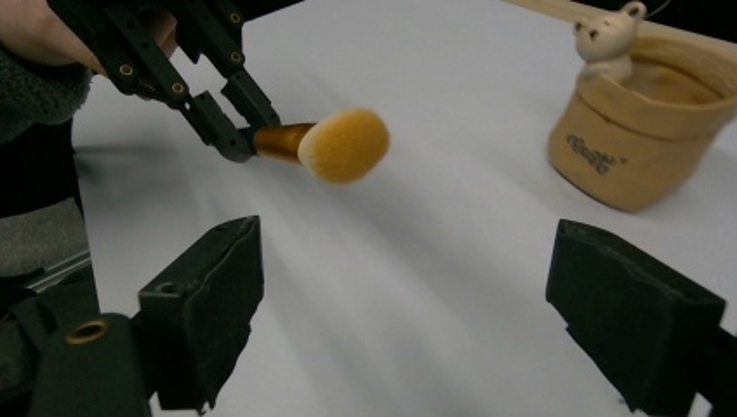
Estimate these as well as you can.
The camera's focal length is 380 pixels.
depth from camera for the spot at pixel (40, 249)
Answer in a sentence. Measured from the camera, the spot at pixel (40, 249) is 1.074 m away.
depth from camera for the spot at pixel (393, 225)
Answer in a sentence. Measured from the camera, the spot at pixel (393, 225) is 0.250 m away.
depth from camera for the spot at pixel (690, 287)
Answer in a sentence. Measured from the camera, the spot at pixel (690, 287) is 0.066 m away.
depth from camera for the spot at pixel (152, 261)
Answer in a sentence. Measured from the camera, the spot at pixel (152, 261) is 0.260 m away.
